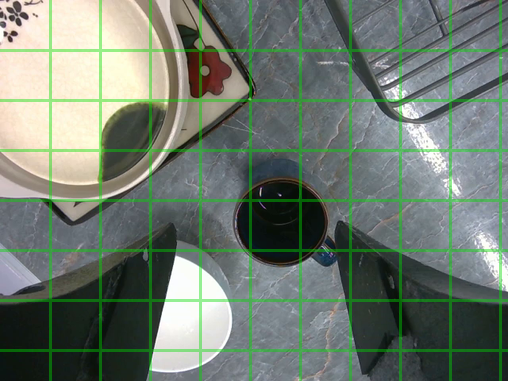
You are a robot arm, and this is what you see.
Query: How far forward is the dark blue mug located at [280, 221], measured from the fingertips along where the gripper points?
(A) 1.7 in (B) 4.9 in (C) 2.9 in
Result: (C)
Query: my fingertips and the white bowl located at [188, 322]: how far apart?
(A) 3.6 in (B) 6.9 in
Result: (B)
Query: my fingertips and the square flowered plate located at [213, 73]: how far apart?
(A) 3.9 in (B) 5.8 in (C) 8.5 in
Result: (B)
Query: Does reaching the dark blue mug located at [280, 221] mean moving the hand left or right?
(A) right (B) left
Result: (A)
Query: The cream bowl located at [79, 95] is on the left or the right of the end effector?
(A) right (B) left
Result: (B)
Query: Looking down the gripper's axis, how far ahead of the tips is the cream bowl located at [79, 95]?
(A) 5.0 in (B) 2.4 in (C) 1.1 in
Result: (A)
